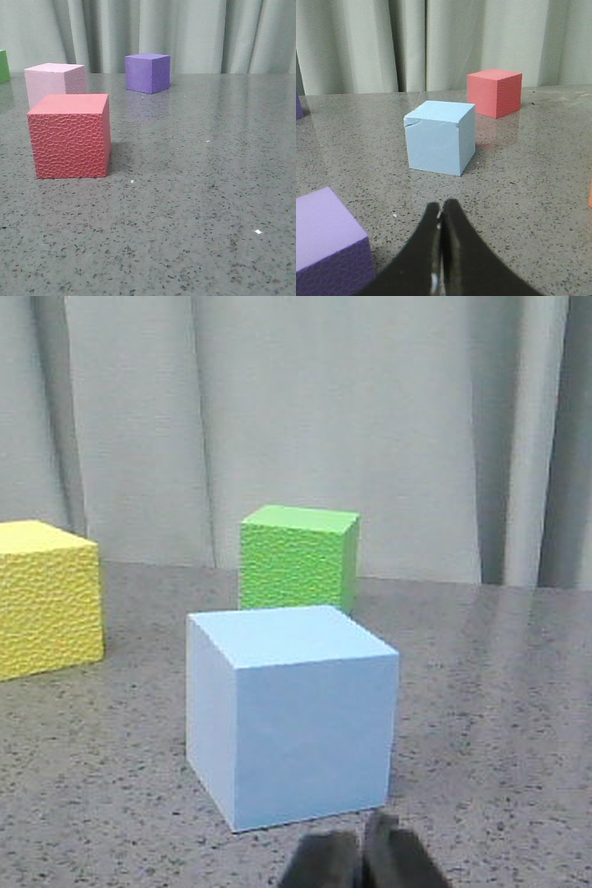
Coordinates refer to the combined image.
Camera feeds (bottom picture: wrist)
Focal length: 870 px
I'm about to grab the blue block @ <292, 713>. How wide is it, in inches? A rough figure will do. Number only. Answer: 3
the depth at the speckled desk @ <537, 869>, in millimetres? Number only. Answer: 293
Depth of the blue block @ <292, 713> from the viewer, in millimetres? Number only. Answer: 293
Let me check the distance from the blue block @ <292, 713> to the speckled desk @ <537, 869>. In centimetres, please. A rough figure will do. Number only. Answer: 10
